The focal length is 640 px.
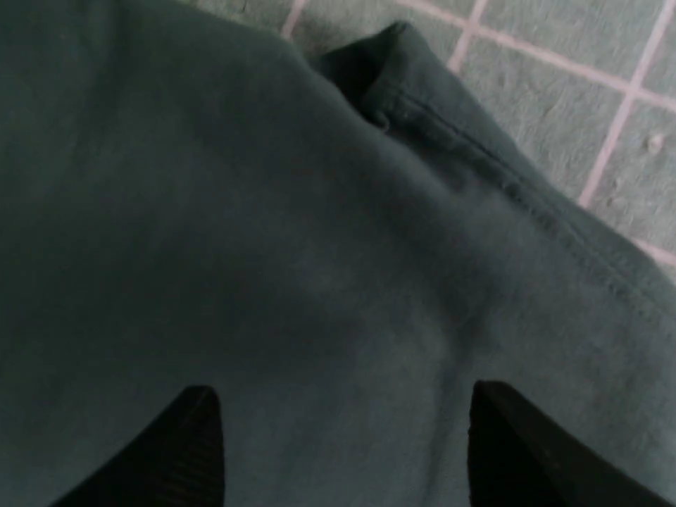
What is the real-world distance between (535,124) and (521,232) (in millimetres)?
31

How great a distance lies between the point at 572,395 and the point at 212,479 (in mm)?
109

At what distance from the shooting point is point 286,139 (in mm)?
178

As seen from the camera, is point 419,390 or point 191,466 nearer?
point 191,466

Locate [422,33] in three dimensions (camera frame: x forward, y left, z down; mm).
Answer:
(181, -24, -62)

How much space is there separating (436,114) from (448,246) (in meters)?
0.036

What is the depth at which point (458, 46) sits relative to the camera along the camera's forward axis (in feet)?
0.598

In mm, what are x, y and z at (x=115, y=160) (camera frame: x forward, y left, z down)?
(178, 62, -26)

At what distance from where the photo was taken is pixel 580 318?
0.176 meters

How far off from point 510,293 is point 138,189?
0.106 m

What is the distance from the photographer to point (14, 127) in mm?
179

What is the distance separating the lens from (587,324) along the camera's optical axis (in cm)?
17.6

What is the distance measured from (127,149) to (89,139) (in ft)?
0.038

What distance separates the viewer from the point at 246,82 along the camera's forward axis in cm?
17.7

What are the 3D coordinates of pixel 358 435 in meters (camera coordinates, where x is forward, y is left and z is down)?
(0.176, -0.006, 0.050)

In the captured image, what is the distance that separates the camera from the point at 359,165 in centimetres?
17.5

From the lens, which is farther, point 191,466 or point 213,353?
point 213,353

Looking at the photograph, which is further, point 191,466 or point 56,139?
point 56,139

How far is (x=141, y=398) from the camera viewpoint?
180 mm

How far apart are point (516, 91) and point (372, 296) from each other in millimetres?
70

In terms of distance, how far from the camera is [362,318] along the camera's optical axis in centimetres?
17.7
